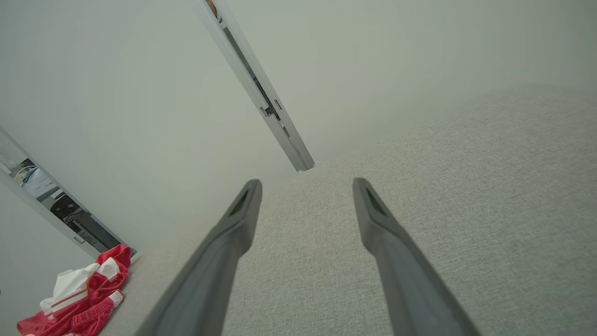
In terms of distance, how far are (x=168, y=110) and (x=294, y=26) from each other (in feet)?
1.62

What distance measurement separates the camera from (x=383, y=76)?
0.67 m

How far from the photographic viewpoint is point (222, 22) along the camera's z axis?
0.65 m

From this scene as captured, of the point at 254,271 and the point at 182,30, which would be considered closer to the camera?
the point at 254,271

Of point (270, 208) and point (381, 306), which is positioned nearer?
point (381, 306)

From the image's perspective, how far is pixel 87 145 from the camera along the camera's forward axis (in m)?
0.86

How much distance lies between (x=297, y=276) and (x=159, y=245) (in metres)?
0.47

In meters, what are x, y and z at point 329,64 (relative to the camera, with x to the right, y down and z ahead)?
(0.088, -0.298, 0.664)

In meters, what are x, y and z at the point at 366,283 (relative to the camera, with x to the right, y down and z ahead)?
(0.067, 0.115, 0.225)

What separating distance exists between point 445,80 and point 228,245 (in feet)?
2.56

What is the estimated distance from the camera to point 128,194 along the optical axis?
3.149ft

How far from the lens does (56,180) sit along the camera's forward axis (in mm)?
958

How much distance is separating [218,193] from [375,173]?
0.72m

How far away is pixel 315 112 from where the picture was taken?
735 mm

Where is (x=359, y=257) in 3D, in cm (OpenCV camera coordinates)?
(6.7, 9.9, 25.1)

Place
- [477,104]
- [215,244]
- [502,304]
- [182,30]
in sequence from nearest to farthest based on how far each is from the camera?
1. [215,244]
2. [502,304]
3. [477,104]
4. [182,30]

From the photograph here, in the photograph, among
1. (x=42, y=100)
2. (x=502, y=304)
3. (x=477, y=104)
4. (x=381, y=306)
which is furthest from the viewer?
(x=42, y=100)

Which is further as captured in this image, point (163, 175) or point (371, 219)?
point (163, 175)

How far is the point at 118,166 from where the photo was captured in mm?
897

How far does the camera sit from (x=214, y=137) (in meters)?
0.81

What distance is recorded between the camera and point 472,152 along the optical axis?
299 mm

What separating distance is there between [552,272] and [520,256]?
0.070 feet

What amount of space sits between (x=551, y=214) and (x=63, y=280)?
742 mm
